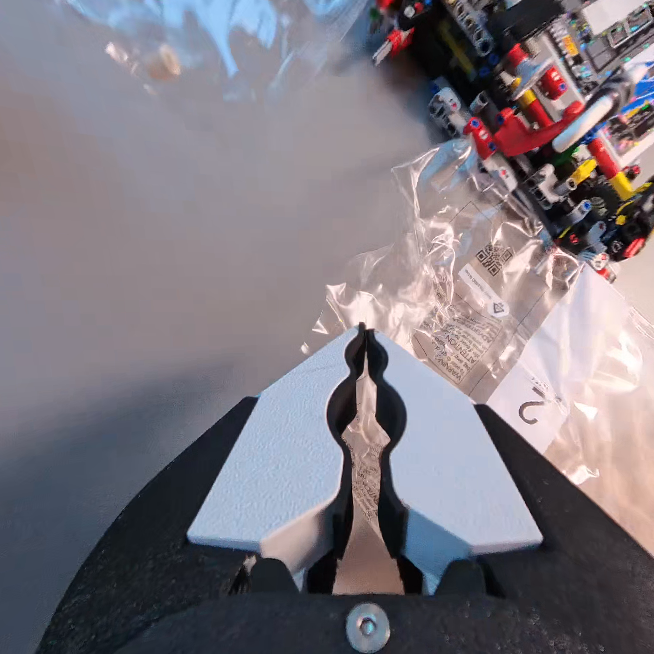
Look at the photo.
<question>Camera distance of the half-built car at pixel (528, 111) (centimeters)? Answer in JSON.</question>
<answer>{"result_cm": 23.0}</answer>
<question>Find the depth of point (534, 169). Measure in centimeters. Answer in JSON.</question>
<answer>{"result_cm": 23.6}</answer>
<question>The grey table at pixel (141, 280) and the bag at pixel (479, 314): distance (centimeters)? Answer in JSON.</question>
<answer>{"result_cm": 17.3}</answer>
